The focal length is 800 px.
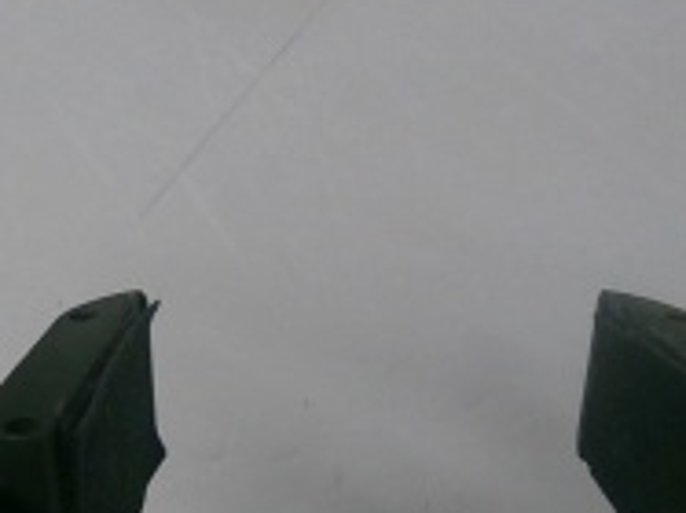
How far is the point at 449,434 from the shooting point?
0.471ft

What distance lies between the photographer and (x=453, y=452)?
0.14m

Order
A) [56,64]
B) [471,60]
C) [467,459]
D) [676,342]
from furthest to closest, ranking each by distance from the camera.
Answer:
1. [56,64]
2. [471,60]
3. [467,459]
4. [676,342]

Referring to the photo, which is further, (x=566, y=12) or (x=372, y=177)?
(x=566, y=12)

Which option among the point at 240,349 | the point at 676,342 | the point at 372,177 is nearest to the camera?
the point at 676,342

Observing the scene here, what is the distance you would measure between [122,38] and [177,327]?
0.11 meters

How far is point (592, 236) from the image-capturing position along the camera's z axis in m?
0.17

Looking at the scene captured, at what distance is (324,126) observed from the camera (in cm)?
20.2

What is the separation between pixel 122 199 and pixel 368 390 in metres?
0.08

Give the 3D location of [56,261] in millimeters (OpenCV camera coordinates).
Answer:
(-67, 1, 185)

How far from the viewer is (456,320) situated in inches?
6.29

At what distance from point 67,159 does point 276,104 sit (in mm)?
56

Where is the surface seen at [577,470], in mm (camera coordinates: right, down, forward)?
(40, 37, 136)

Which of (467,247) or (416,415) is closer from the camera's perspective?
(416,415)

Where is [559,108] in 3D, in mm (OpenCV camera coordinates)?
(51, -35, 195)

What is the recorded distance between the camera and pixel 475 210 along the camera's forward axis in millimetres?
178

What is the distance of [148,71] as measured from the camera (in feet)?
0.75

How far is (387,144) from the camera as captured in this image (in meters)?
0.20

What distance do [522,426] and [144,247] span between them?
0.09 m

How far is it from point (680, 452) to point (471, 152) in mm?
118

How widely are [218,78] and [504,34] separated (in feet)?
0.25

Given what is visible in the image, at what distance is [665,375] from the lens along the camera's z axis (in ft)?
0.27
